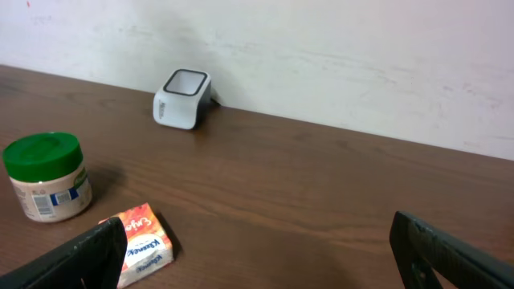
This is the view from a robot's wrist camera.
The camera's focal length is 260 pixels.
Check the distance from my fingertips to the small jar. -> Distance from the fingertips to the small jar: 26.1 cm.
